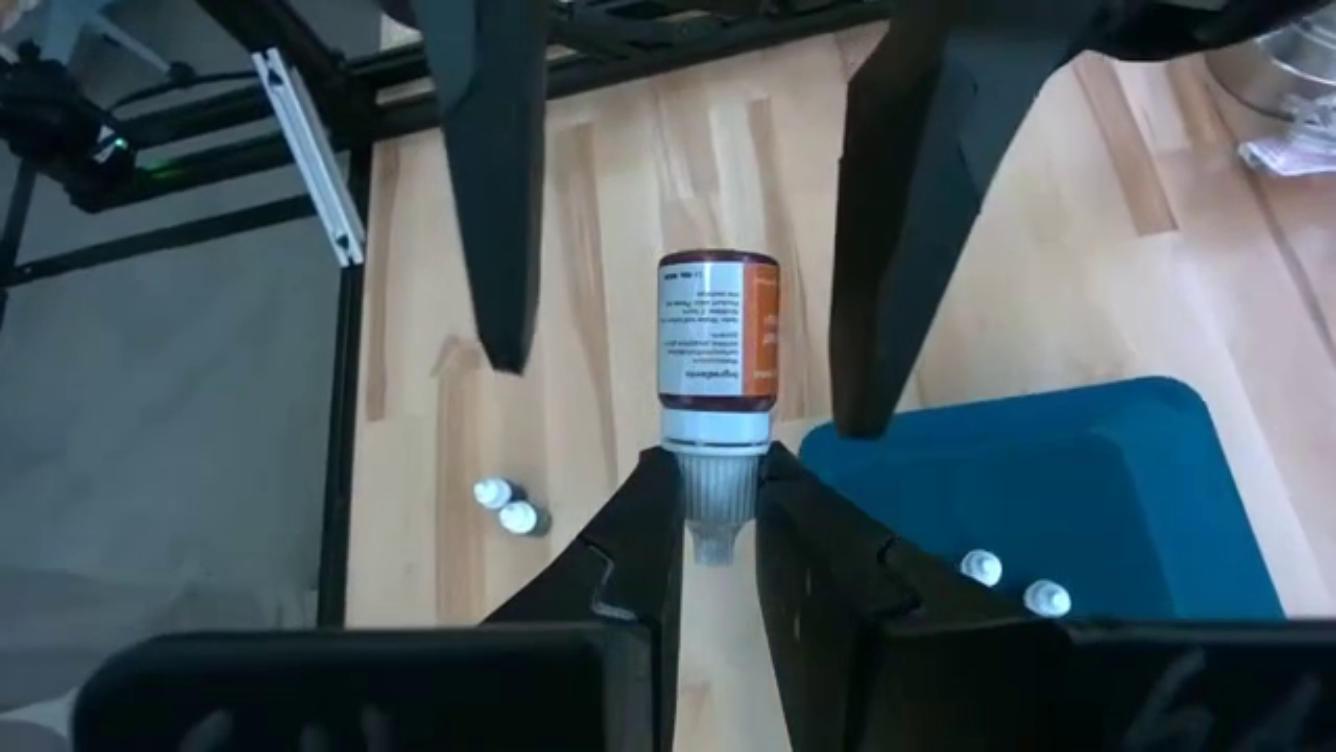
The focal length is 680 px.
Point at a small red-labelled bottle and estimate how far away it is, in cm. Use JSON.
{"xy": [717, 283], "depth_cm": 9.7}
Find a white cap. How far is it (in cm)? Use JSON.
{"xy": [986, 560], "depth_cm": 32.6}
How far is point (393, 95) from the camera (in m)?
0.56
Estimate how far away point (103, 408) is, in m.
1.58
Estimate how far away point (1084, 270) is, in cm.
39.8
